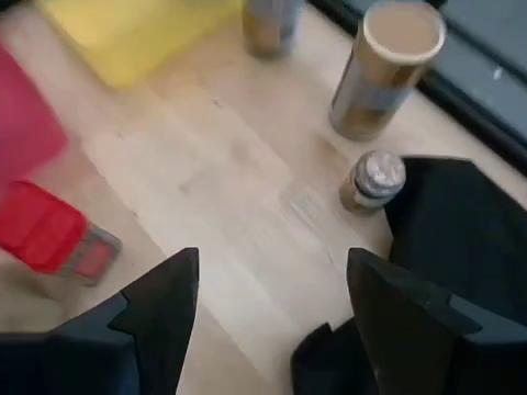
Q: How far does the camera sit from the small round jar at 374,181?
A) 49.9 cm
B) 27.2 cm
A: B
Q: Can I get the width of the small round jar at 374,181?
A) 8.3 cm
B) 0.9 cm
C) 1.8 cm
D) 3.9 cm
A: D
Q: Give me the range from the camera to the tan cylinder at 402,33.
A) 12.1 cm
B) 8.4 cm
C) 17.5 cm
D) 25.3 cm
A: D
